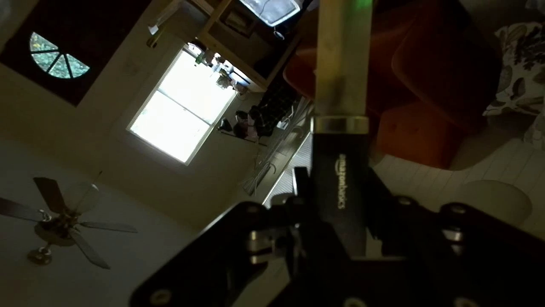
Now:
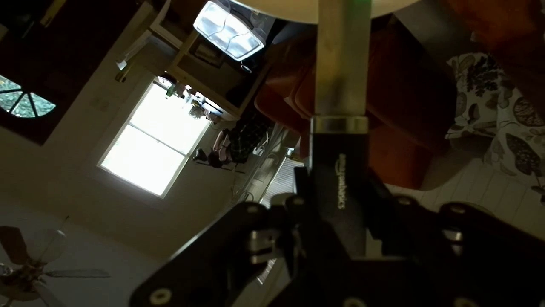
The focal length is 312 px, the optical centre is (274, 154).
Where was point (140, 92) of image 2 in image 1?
[169, 59]
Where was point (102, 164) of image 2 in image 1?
[131, 128]
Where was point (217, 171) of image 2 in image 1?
[241, 142]
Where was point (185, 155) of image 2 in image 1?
[210, 124]
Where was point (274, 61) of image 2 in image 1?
[305, 32]
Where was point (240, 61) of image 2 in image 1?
[273, 27]
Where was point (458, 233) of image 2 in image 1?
on the gripper
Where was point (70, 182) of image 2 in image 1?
[101, 143]
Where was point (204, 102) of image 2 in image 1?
[232, 72]
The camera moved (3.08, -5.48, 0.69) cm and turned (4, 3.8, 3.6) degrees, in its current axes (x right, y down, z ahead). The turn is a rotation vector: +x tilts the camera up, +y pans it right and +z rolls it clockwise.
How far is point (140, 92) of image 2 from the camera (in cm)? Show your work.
In image 1: (169, 59)
Lens distortion: small
Corrected for the turn = (169, 59) rotated by (-4, -3.8, -3.6) degrees = (142, 88)
Parallax in y = 88 - 92 = -4 px, too small to triangulate
Estimated depth ≈ 364.8 cm
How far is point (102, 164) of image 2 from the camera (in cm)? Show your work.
In image 1: (131, 128)
Lens distortion: small
Corrected for the turn = (131, 128) rotated by (-4, -3.8, -3.6) degrees = (105, 159)
Parallax in y = 159 - 164 = -5 px, too small to triangulate
Estimated depth ≈ 361.0 cm
